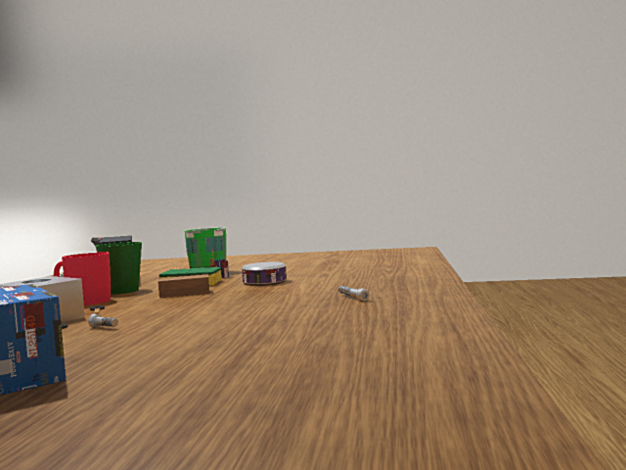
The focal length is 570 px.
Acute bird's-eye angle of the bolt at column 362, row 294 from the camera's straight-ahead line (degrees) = 25 deg
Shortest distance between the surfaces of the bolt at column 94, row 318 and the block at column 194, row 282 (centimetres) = 20.8 centimetres
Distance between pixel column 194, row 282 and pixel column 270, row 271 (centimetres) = 14.3 centimetres
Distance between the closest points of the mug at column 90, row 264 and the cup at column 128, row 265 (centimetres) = 2.1 centimetres
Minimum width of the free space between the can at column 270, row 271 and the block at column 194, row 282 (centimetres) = 7.1 centimetres
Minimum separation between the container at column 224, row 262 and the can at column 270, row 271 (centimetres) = 9.0 centimetres
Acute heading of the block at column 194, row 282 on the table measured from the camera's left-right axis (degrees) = 12 deg
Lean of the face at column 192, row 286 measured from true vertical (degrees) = 0 deg
